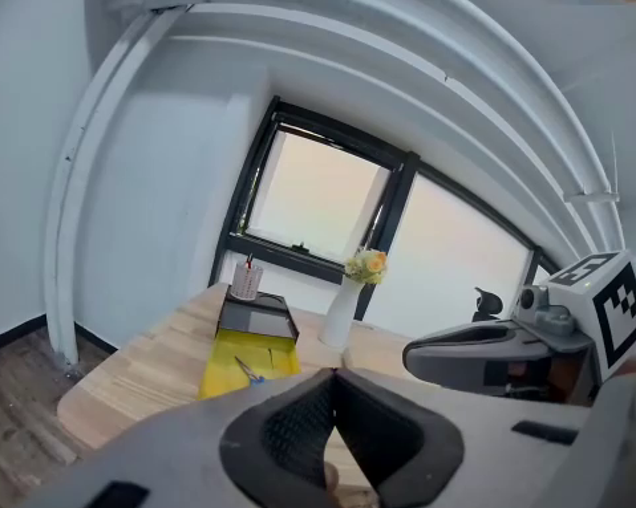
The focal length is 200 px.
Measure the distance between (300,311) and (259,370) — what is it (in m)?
0.456

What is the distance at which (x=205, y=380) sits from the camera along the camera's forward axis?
296 millimetres

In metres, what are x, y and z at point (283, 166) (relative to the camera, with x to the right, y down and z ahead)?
(-0.227, -0.575, 1.264)

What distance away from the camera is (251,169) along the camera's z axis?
1103 millimetres

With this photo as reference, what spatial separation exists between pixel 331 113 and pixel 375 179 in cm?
51.1

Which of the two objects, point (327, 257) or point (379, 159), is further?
point (327, 257)

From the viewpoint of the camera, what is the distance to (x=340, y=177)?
130.2 centimetres

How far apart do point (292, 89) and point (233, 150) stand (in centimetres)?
49.7

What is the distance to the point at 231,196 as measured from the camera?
106.9 cm

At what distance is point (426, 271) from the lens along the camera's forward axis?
1.327 m

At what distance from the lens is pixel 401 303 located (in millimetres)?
1330

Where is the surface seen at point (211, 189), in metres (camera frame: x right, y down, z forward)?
(-0.468, -0.292, 0.824)

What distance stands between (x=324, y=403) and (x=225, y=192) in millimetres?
1075

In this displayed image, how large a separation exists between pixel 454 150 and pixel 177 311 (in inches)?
57.63

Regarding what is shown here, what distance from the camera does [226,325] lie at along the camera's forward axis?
1.437ft

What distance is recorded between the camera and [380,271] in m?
0.549

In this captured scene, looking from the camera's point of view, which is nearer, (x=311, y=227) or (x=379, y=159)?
(x=379, y=159)

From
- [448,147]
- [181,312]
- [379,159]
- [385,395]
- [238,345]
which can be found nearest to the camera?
[385,395]

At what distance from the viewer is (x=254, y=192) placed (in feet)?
4.118

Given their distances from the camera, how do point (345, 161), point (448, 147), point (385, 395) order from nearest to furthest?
point (385, 395), point (448, 147), point (345, 161)

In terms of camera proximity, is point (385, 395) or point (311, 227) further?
point (311, 227)

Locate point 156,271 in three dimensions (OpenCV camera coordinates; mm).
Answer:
(-794, 70, 837)

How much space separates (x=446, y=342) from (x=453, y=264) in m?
1.540
